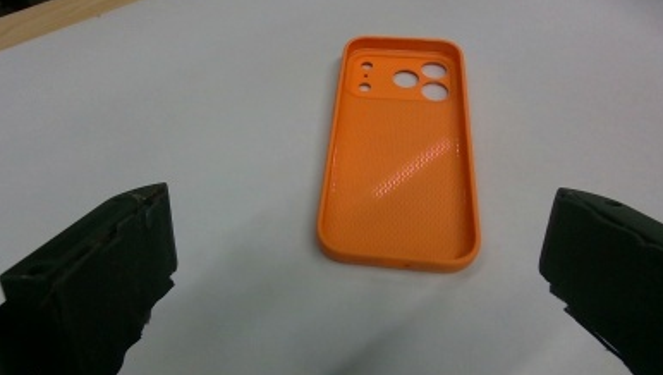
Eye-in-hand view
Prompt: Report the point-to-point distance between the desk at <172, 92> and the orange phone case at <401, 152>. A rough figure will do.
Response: 6 inches

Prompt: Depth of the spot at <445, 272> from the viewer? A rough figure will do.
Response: 7 inches

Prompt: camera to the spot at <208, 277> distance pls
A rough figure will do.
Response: 7 inches

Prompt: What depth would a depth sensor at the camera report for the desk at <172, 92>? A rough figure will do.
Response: 10 inches

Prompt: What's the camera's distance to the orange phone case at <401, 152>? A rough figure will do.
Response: 8 inches

